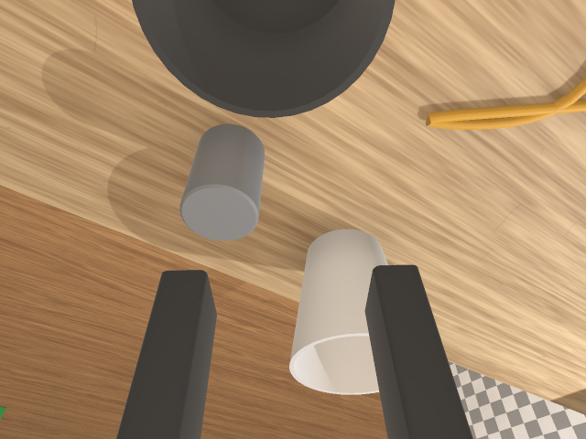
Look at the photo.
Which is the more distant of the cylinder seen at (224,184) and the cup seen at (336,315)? The cup
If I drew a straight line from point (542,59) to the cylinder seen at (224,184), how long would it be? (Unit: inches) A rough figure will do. 7 inches
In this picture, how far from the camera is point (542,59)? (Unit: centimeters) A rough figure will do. 23 centimeters
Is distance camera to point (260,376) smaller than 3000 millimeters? Yes
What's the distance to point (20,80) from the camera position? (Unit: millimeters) 237 millimeters
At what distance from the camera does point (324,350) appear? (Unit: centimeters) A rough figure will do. 32 centimeters
